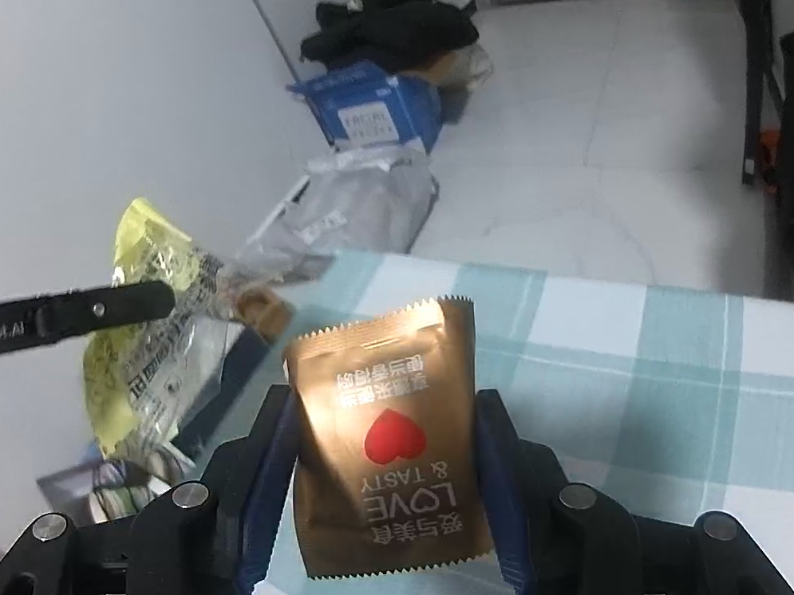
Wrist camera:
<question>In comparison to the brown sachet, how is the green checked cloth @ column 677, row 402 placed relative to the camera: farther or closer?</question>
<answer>Farther.</answer>
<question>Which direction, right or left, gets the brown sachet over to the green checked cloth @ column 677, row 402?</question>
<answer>Right.</answer>
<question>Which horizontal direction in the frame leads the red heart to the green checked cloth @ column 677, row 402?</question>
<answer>Right.</answer>
